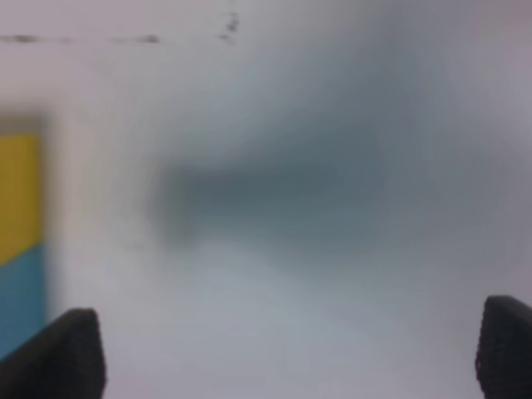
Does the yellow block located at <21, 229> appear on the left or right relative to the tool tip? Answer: left
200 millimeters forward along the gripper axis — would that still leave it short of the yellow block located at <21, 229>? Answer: no
